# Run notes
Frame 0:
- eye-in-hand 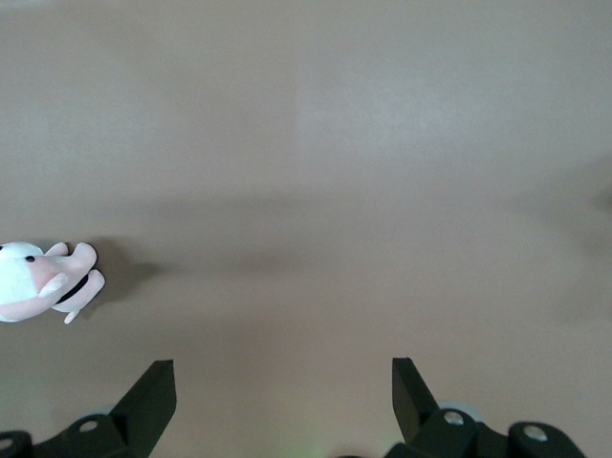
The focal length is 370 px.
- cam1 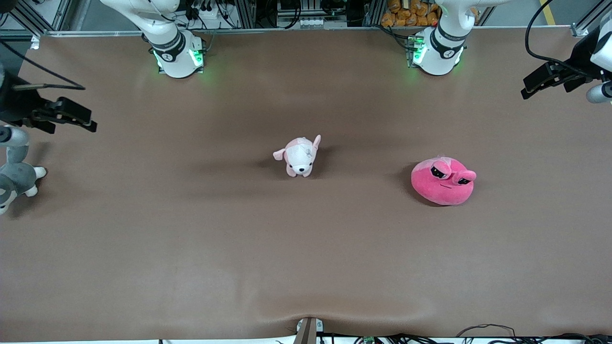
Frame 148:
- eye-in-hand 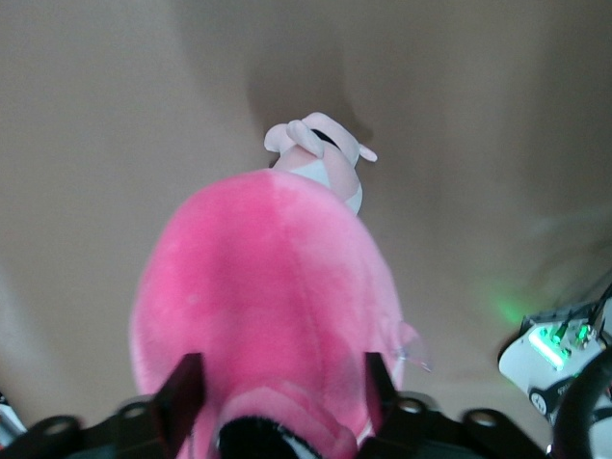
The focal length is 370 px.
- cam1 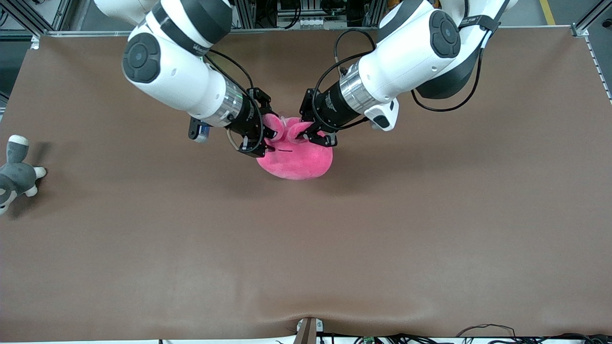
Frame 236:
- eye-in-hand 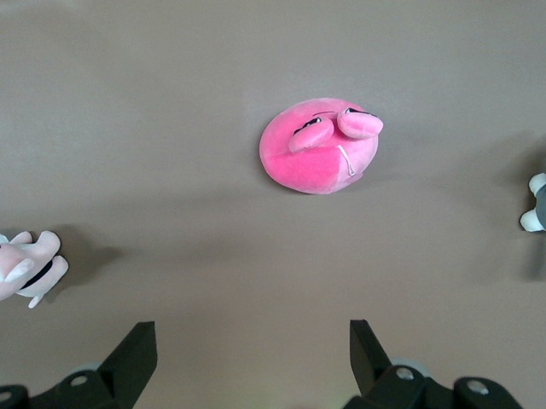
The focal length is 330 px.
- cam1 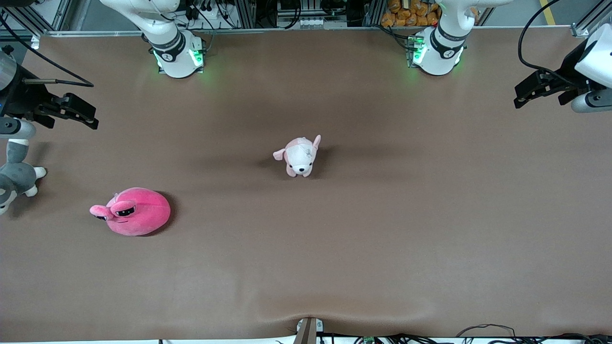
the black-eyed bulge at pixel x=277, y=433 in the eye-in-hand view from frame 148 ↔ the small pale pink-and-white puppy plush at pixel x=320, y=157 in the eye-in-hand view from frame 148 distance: 290 millimetres.
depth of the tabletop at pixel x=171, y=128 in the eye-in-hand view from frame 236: 602 millimetres.
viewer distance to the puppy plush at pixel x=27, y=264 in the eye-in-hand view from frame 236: 513 millimetres.
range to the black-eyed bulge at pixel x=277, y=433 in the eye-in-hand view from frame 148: 119 millimetres.
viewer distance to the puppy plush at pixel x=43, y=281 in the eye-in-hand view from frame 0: 539 millimetres.
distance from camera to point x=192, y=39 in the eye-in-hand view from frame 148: 421 millimetres.
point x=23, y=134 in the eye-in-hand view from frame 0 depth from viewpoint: 627 millimetres.
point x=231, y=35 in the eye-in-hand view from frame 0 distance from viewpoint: 569 millimetres.
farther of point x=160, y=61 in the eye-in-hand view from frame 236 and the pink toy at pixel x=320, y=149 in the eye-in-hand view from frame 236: Point x=160, y=61 in the eye-in-hand view from frame 236.
